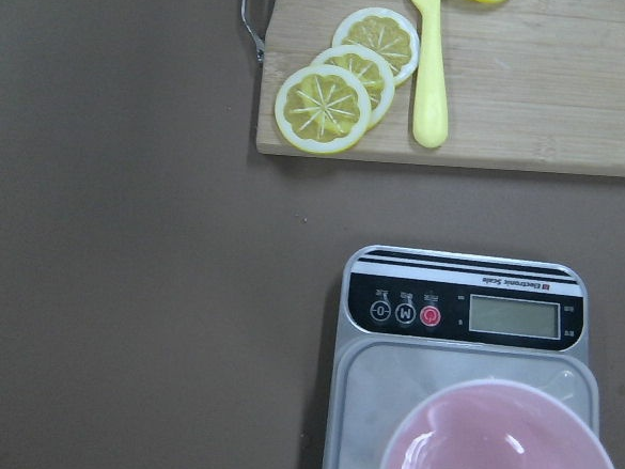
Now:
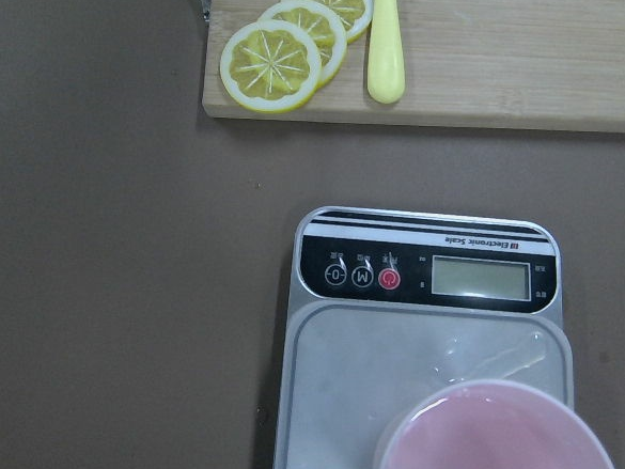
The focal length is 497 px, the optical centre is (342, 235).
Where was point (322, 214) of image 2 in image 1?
[368, 252]
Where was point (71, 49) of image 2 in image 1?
[128, 82]
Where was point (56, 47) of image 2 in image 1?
[114, 79]
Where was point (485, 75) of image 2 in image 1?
[522, 122]
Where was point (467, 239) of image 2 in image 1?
[502, 280]
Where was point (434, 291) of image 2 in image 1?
[471, 328]
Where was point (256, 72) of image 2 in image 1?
[309, 114]
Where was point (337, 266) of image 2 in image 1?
[381, 303]
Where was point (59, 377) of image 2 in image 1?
[119, 397]
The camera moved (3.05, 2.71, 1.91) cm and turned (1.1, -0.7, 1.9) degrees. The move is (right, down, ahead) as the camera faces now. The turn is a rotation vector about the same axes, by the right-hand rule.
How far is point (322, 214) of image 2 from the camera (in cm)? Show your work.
Match in image 1: (368, 252)
Lens distortion: small
Corrected for the turn = (368, 252) rotated by (-1.1, 0.7, -1.9) degrees = (375, 261)
Shift in x = 375 - 322 = 53 px
Pixels from centre = 375 - 342 = 33 px
Depth = (focal length * move right - pixels from centre * move ahead) / shift = (497 * 3.05 - 33 * 1.91) / 53 = (1515.85 - 63.03) / 53 = 1452.82 / 53 = 27.4 cm
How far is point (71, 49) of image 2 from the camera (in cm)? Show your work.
Match in image 1: (128, 82)
Lens distortion: small
Corrected for the turn = (128, 82) rotated by (-1.1, 0.7, -1.9) degrees = (132, 100)
Shift in x = 132 - 71 = 61 px
Pixels from centre = 132 - 342 = -210 px
Depth = (focal length * move right - pixels from centre * move ahead) / shift = (497 * 3.05 - (-210) * 1.91) / 61 = (1515.85 - (-401.1)) / 61 = 1916.95 / 61 = 31.4 cm
